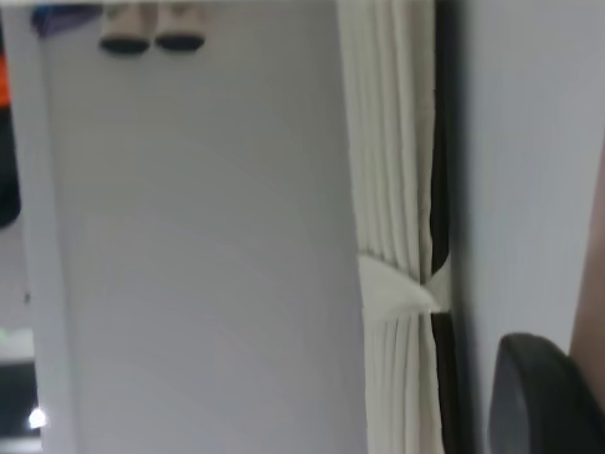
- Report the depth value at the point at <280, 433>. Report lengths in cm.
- Its depth is about 163.2 centimetres.
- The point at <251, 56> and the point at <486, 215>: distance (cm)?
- My estimate is 64.4 centimetres.
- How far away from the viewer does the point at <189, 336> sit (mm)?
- Somewhere near 1594 millimetres.
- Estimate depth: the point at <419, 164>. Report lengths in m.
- It's 1.303 metres away.
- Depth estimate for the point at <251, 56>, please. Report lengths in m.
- That's 1.539 metres.
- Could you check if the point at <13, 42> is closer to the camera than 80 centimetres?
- no
